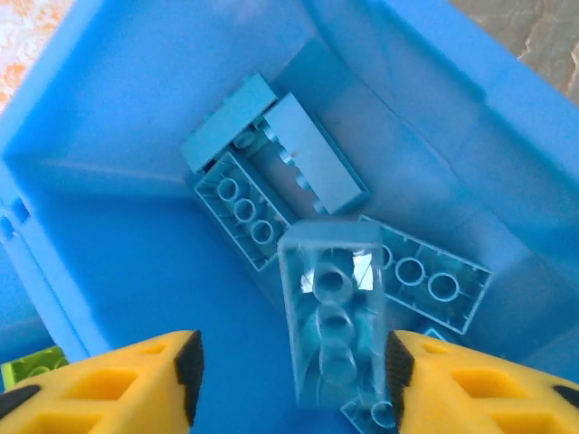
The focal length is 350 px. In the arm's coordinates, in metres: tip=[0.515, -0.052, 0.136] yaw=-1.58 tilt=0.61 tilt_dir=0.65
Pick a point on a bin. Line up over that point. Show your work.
Bin: at (457, 139)
Spot straight below the gripper: (373, 281)
Gap right in the image: about 0.041 m
Gap up in the image: about 0.063 m
Image right, in the arm's axes = (cos(yaw), sin(yaw)) = (cos(-1.58), sin(-1.58)) = (-0.009, -1.000)
Image up, in the arm's axes = (-sin(yaw), cos(yaw)) = (1.000, -0.009)
Move = gap right * image right + gap up * image up = 0.041 * (-0.009, -1.000) + 0.063 * (1.000, -0.009) = (0.063, -0.042) m
Target = tip + move = (0.515, -0.052) + (0.063, -0.042) = (0.578, -0.094) m
Length of the move = sqrt(0.063^2 + (-0.042)^2) = 0.076 m
Lined up already (within 0.02 m)? 0.076 >= 0.02, so no
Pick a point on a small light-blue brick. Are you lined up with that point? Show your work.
Small light-blue brick: at (254, 97)
Spot straight below the gripper: (373, 281)
Gap right in the image: about -0.055 m
Gap up in the image: about 0.098 m
Image right, in the arm's axes = (cos(yaw), sin(yaw)) = (cos(-1.58), sin(-1.58)) = (-0.009, -1.000)
Image up, in the arm's axes = (-sin(yaw), cos(yaw)) = (1.000, -0.009)
Move = gap right * image right + gap up * image up = -0.055 * (-0.009, -1.000) + 0.098 * (1.000, -0.009) = (0.098, 0.054) m
Target = tip + move = (0.515, -0.052) + (0.098, 0.054) = (0.613, 0.002) m
Length of the move = sqrt(0.098^2 + 0.054^2) = 0.112 m
Lined up (within 0.02 m)? 0.112 >= 0.02, so no
